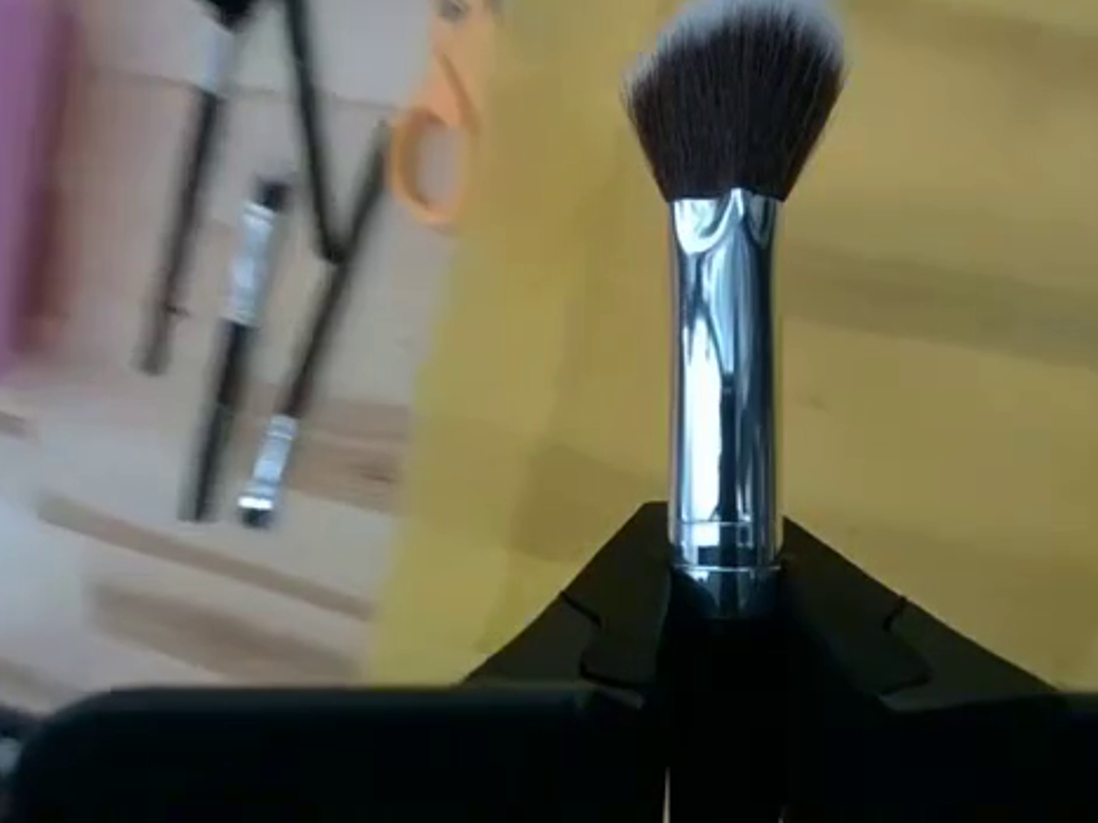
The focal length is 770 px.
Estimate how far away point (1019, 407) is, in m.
0.199
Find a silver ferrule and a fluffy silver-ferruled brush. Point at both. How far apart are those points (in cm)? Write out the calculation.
Silver ferrule: at (722, 410), depth ≈ 8.3 cm
Fluffy silver-ferruled brush: at (734, 90), depth ≈ 8.2 cm
Offset across the image ≈ 3.4 cm
Depth offset = 8.3 − 8.2 = 0.1 cm
Total distance = √(offset across the image² + depth offset²) = √(3.4² + 0.1²) = 3.4 cm
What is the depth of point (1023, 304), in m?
0.193
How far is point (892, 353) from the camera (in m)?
0.204
